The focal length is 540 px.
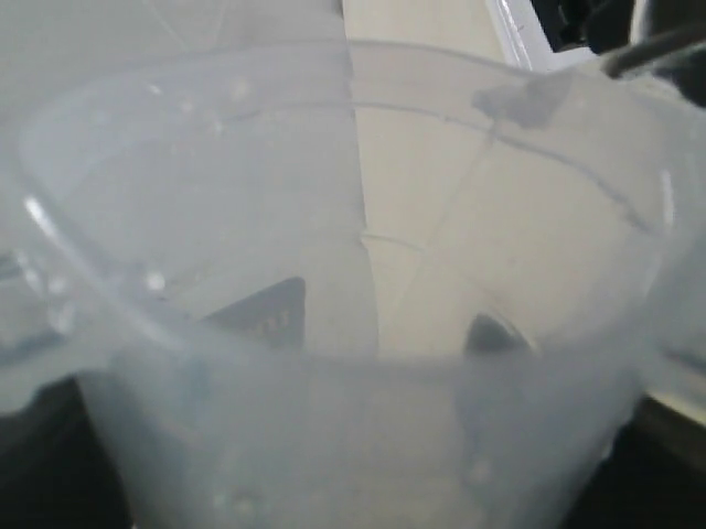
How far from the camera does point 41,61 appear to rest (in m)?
0.503

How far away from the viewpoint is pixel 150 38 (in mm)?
553

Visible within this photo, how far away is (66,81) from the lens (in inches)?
19.78

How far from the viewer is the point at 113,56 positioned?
20.86 inches

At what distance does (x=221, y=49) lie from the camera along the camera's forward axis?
0.575 m

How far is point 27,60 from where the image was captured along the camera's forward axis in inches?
19.65

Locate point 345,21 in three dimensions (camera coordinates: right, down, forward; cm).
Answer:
(-0.6, -24.8, 62.0)

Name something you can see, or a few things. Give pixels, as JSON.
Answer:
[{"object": "beaker", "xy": [331, 418]}]

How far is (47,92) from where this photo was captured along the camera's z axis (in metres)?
0.492

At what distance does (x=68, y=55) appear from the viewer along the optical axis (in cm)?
51.5
